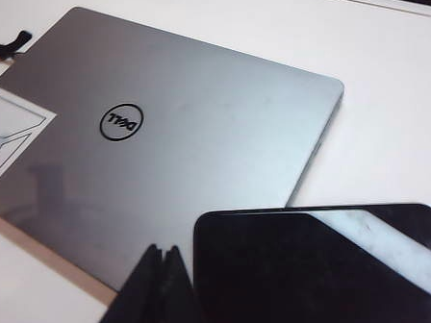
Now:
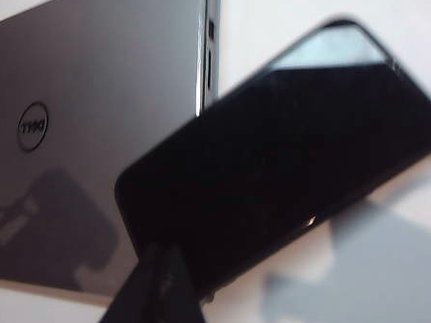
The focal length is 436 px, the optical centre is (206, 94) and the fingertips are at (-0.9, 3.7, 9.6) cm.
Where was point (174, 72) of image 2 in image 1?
[275, 164]
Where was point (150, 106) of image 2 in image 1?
[241, 177]
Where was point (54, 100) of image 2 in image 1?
[152, 114]
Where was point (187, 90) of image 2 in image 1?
[279, 185]
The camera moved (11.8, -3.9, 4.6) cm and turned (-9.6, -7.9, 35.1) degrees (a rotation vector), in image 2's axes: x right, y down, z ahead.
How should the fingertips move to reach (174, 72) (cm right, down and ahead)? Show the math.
Match in image 1: (275, 164)
Lens distortion: small
Without the rotation = (275, 164) rotated by (9.6, 7.9, -35.1) degrees = (341, 24)
Parallax in x = 341 - 174 = 167 px
Pixels from centre = 341 - 206 = 135 px
Depth = (focal length × move right - pixels from centre × move ahead) / parallax = (436 × 11.8 - 135 × 4.6) / 167 = (5144.8 - 621) / 167 = 4523.8 / 167 = 27.1 cm
Right of the camera = (x - centre x) × depth / focal length = (174 - 206) × 27.1 / 436 = -2.0 cm
Down from the camera = (y - centre y) × depth / focal length = (72 - 94) × 27.1 / 436 = -1.4 cm
From the fingertips = (right, down, depth) - fingertips = (-2.0, -1.4, 27.1) - (-0.9, 3.7, 9.6) = (-1.1, -5.1, 17.5) cm
If I closed now, would that point be between the fingertips? no
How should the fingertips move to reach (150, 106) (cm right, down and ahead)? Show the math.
Match in image 1: (241, 177)
Lens distortion: small
Without the rotation = (241, 177) rotated by (9.6, 7.9, -35.1) degrees = (319, 55)
Parallax in x = 319 - 150 = 169 px
Pixels from centre = 319 - 206 = 113 px
Depth = (focal length × move right - pixels from centre × move ahead) / parallax = (436 × 11.8 - 113 × 4.6) / 169 = (5144.8 - 519.8) / 169 = 4625 / 169 = 27.4 cm
Right of the camera = (x - centre x) × depth / focal length = (150 - 206) × 27.4 / 436 = -3.5 cm
Down from the camera = (y - centre y) × depth / focal length = (106 - 94) × 27.4 / 436 = 0.8 cm
From the fingertips = (right, down, depth) - fingertips = (-3.5, 0.8, 27.4) - (-0.9, 3.7, 9.6) = (-2.6, -2.9, 17.8) cm
If I closed now, would that point be between the fingertips? no
